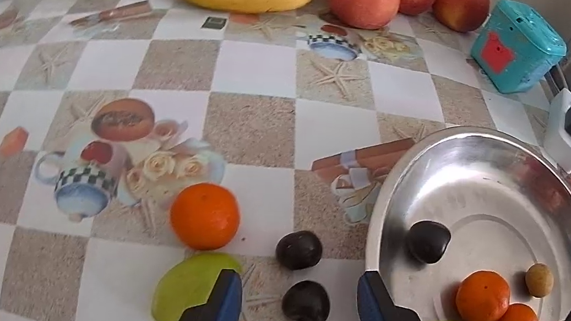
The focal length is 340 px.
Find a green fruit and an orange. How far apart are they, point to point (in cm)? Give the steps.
Green fruit: at (187, 284), depth ≈ 15.6 cm
Orange: at (206, 219), depth ≈ 17.6 cm
Difference in the image plane ≈ 3.1 cm
Depth difference = 17.6 - 15.6 = 2.0 cm
Straight-line distance = sqrt(difference in the image plane^2 + depth difference^2) = sqrt(3.1^2 + 2.0^2) = 3.7 cm
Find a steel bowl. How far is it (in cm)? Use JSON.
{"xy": [505, 205], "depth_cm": 24.8}
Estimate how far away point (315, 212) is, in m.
0.221
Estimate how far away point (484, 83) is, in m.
0.320
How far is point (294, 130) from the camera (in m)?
0.245
